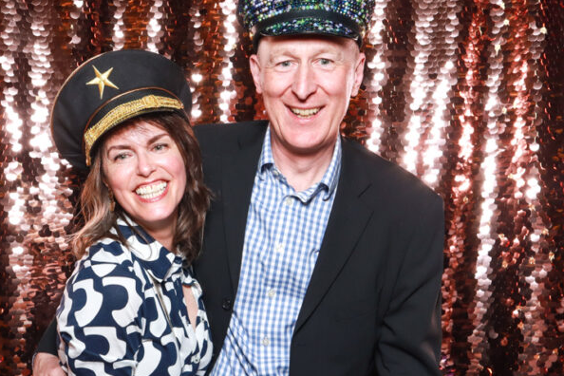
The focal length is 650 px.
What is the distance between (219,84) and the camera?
6.01 feet

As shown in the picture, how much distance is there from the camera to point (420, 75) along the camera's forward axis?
1.84 m

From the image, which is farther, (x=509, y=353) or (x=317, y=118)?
(x=509, y=353)

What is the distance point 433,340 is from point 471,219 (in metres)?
0.58

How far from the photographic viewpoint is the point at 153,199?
47.9 inches

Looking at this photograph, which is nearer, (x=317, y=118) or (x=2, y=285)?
(x=317, y=118)

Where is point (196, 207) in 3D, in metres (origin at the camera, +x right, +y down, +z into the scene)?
(-0.18, 0.04, 1.33)

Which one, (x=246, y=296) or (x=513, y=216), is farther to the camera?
(x=513, y=216)

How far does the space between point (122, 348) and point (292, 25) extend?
700mm

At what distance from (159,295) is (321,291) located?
1.03ft

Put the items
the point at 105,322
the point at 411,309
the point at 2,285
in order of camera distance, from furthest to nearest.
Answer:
the point at 2,285
the point at 411,309
the point at 105,322

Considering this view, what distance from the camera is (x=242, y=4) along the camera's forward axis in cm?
143

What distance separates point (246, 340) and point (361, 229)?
0.32 metres

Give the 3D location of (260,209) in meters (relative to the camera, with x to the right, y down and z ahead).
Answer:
(-0.05, 0.05, 1.37)

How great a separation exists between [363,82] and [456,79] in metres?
0.25

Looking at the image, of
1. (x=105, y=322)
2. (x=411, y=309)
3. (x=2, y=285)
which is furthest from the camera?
(x=2, y=285)

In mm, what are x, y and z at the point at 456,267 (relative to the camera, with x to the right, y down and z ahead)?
(479, 221, 1833)

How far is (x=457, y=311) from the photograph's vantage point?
5.99ft

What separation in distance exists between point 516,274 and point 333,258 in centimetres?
77

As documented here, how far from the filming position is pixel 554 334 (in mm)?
1831

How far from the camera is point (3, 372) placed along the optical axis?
1740 millimetres

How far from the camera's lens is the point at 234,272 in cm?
131

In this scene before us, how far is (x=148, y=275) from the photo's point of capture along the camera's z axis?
1.19m
